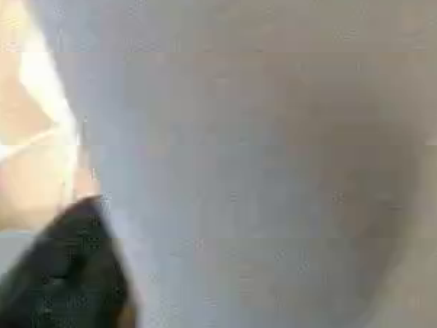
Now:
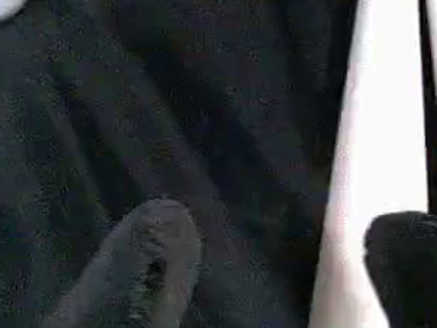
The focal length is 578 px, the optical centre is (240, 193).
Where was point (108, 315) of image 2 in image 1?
on the gripper
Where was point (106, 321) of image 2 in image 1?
on the gripper
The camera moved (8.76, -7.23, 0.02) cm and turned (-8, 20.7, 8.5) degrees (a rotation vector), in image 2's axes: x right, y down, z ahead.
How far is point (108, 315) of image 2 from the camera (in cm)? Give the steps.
In image 1: it moves with the camera, so can't triangulate
Estimated depth: about 7.9 cm
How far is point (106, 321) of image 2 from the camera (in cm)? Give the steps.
In image 1: it moves with the camera, so can't triangulate
Estimated depth: about 7.8 cm
